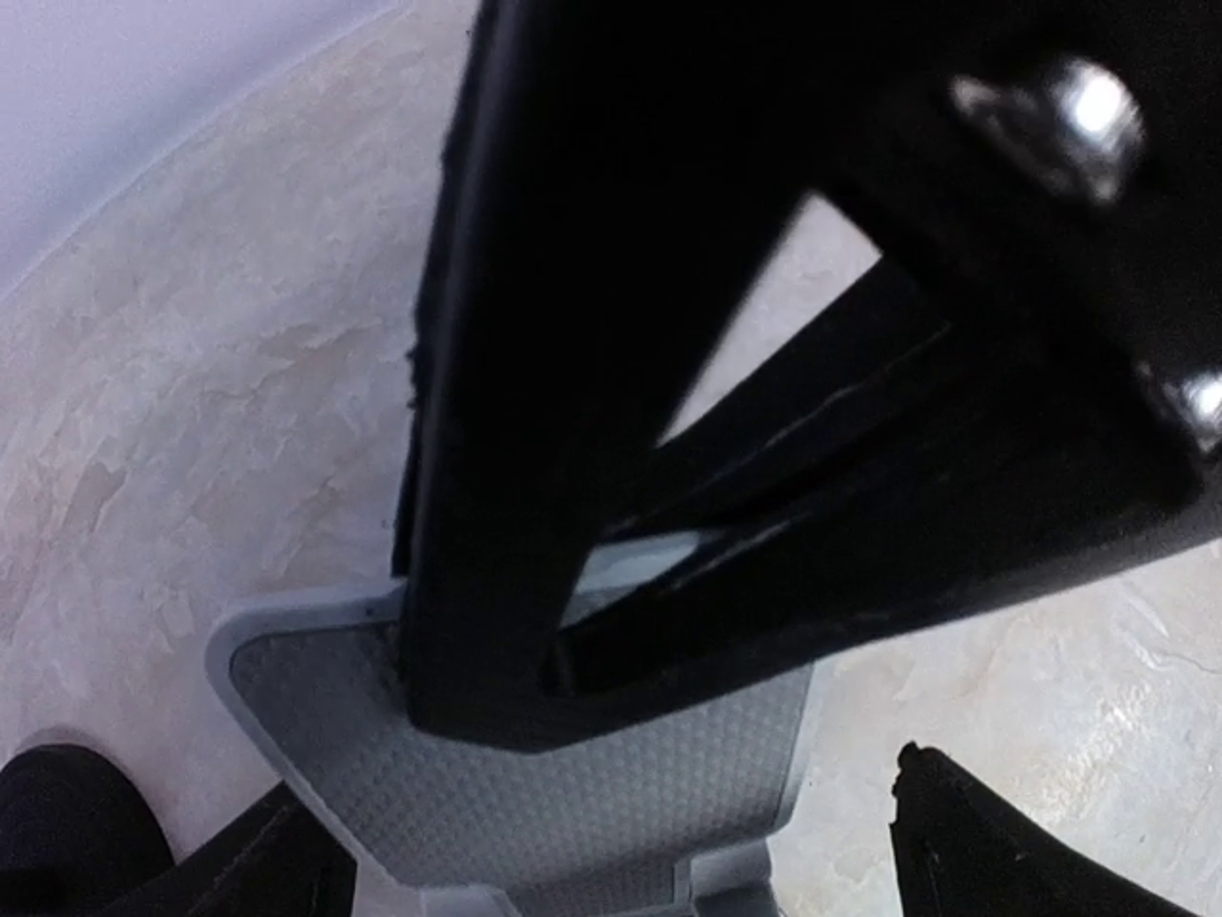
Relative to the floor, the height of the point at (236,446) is 0 millimetres.
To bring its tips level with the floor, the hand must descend 90 millimetres.
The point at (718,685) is 140 millimetres above the floor.
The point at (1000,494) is 154 millimetres above the floor.
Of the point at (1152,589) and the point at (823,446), the point at (1152,589) is lower.
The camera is 197 millimetres above the floor.
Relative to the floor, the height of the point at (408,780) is 121 millimetres.
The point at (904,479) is 151 millimetres above the floor.
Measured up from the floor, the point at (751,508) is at 143 millimetres.
